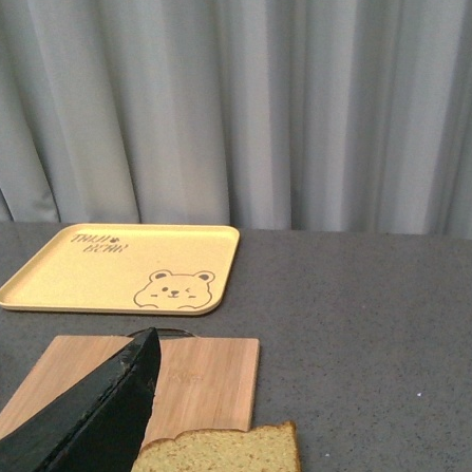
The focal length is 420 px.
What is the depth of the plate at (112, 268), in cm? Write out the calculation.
True size ≈ 31.1 cm
Edges: (23, 266), (230, 270)
Apparent size = √((230 − 23)² + (270 − 266)²) = 207 px
Distance = focal length × true size / apparent size = 420 × 31.1 / 207 = 63.1 cm
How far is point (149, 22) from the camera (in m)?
0.56
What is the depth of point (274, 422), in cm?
40.1
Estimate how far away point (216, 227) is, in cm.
71.8
